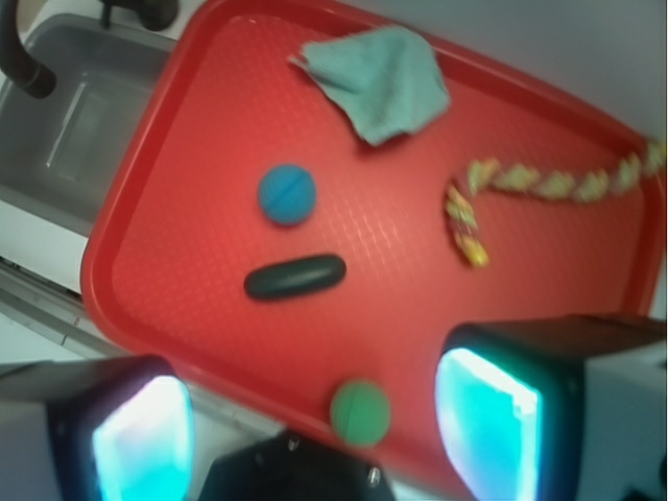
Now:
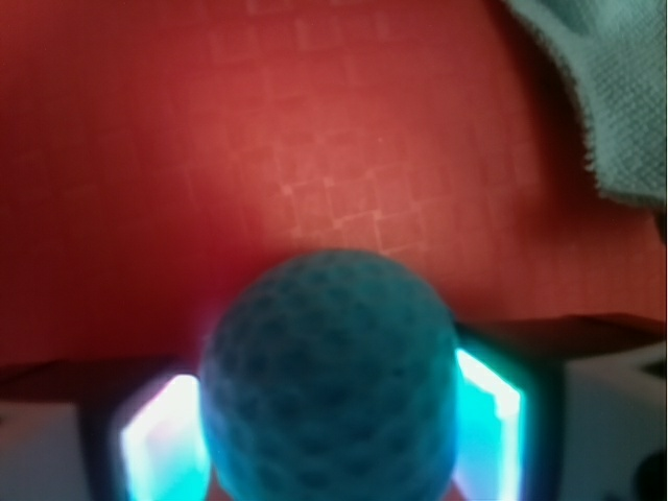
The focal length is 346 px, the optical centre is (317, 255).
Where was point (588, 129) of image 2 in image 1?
[354, 124]
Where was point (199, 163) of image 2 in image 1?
[257, 159]
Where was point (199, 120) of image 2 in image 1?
[256, 149]
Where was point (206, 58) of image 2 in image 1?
[254, 134]
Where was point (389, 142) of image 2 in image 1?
[305, 143]
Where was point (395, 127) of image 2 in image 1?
[305, 139]
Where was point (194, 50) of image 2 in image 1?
[251, 133]
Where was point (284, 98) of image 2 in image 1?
[275, 139]
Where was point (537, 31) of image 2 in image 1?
[337, 103]
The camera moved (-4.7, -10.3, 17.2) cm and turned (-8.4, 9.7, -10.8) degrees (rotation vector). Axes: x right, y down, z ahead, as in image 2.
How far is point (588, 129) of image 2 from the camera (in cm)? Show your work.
In image 1: (354, 124)
Lens distortion: too large to triangulate
Depth by eye ≈ 6.4 cm
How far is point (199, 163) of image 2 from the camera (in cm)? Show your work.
In image 1: (257, 159)
Lens distortion: small
Corrected for the turn = (257, 159) rotated by (8.4, -9.7, 10.8) degrees = (216, 80)
Parallax in y = 80 − 163 = -83 px
Pixels from centre = 80 − 255 = -175 px
Depth = (focal length × move down − pixels from centre × move ahead) / parallax = (346 × (-10.3) − (-175) × 17.2) / (-83) = (-3563.8 − (-3010)) / (-83) = -553.8 / (-83) = 6.7 cm
